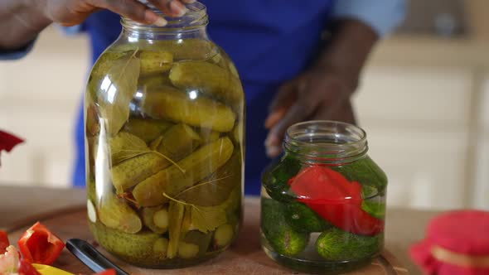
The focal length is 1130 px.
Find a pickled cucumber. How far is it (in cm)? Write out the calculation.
Location: (186, 179)
Edges: (137, 200), (232, 144)
Size in pixels = √((232 - 137)² + (200 - 144)²) = 110 px
Physical size ≈ 10.3 cm
Depth = focal length · physical size / size in pixels = 1130 · 10.3 / 110 = 105.8 cm
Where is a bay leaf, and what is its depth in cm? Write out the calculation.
Location: (118, 91)
Edges: (108, 132), (135, 50)
Size in pixels = √((135 - 108)² + (132 - 50)²) = 86 px
Physical size ≈ 8.1 cm
Depth = focal length · physical size / size in pixels = 1130 · 8.1 / 86 = 106.4 cm
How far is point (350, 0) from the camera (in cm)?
154.6
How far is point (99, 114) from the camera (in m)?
1.063
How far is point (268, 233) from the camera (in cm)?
109.9
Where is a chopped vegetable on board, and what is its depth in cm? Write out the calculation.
Location: (40, 245)
Edges: (21, 237), (60, 253)
Size in pixels = √((60 - 21)² + (253 - 237)²) = 42 px
Physical size ≈ 4.1 cm
Depth = focal length · physical size / size in pixels = 1130 · 4.1 / 42 = 110.3 cm
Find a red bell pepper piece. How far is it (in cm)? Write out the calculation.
Location: (335, 200)
Edges: (298, 173), (380, 232)
Size in pixels = √((380 - 298)² + (232 - 173)²) = 101 px
Physical size ≈ 9.3 cm
Depth = focal length · physical size / size in pixels = 1130 · 9.3 / 101 = 104.0 cm
